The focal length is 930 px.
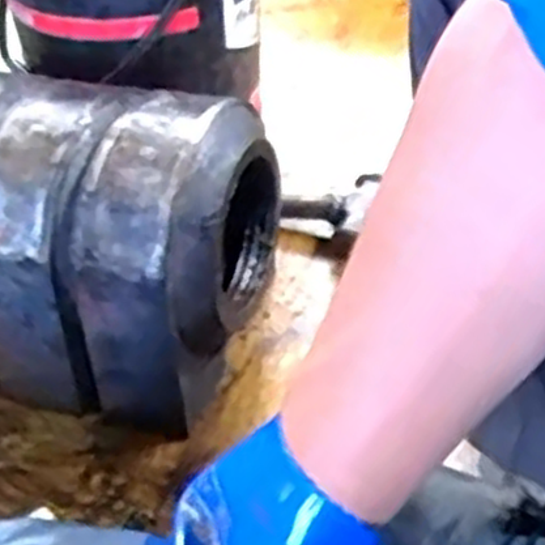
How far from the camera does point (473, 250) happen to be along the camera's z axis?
1.056 ft

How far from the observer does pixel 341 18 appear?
153.7cm

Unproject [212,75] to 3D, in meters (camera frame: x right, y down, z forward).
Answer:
(-0.067, -0.220, 1.024)

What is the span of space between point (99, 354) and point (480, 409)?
48.9 centimetres

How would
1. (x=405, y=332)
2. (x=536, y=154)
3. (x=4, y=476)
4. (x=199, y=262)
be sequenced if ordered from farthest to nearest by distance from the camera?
1. (x=4, y=476)
2. (x=199, y=262)
3. (x=405, y=332)
4. (x=536, y=154)

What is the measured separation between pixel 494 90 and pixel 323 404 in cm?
13.5

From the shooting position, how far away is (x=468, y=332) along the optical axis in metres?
0.335

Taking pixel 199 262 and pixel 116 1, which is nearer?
pixel 199 262

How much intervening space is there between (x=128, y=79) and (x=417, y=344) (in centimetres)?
68.6

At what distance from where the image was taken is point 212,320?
77.3 centimetres

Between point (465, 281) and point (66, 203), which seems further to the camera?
point (66, 203)

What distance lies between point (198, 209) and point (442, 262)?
0.407 metres

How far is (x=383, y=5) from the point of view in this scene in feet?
5.152

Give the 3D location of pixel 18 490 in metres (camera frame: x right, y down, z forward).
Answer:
(-0.204, 0.173, 0.792)

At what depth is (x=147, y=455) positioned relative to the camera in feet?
2.656

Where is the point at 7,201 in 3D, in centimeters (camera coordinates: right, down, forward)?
(-20.7, -5.6, 73.4)

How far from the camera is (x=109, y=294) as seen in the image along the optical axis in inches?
28.66

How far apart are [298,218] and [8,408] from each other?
352 millimetres

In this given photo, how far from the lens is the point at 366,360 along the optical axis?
0.349 m

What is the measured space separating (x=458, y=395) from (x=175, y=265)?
393 millimetres

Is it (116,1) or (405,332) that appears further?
(116,1)

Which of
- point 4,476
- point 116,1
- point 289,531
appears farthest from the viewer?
point 116,1

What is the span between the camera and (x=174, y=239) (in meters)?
0.706
